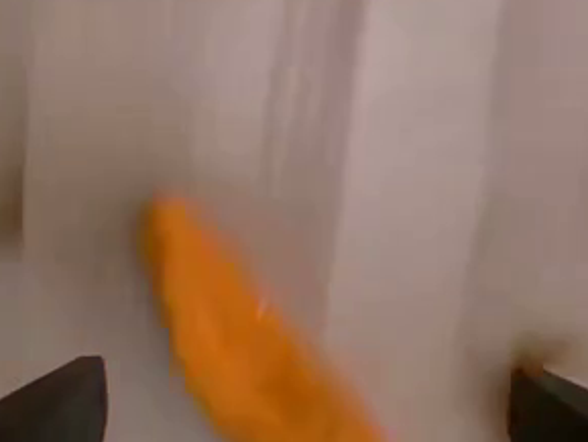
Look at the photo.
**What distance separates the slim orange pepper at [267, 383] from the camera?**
182 mm.

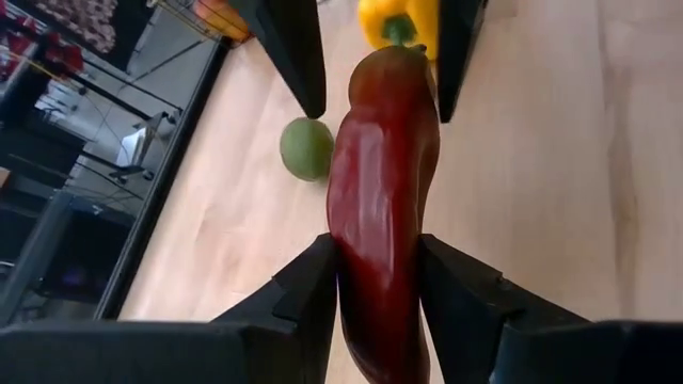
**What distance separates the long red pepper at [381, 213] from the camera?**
95 mm.

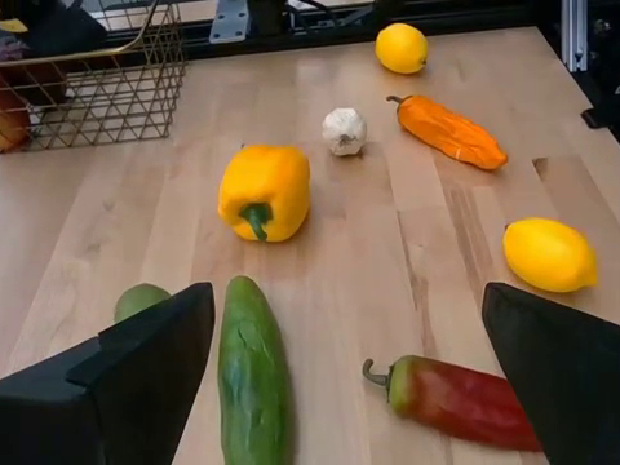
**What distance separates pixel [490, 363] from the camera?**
295 mm.

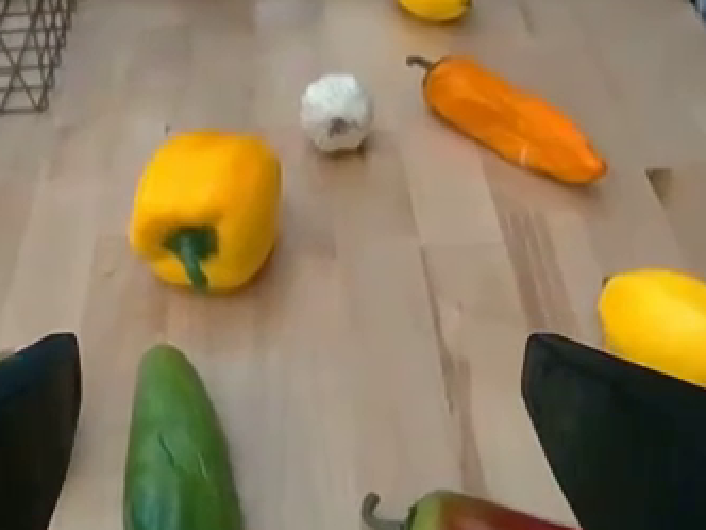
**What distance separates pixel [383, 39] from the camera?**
521 mm.

